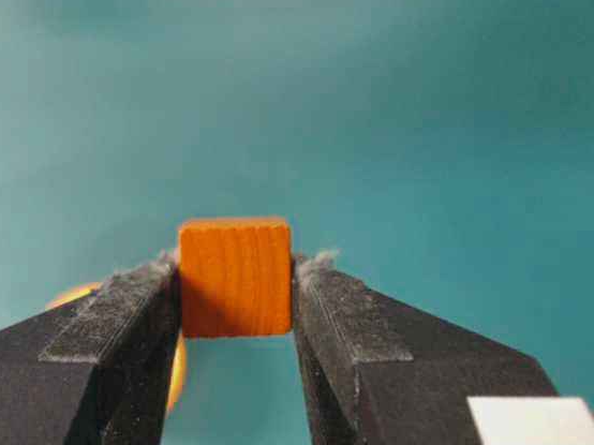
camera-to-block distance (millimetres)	141
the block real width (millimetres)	22
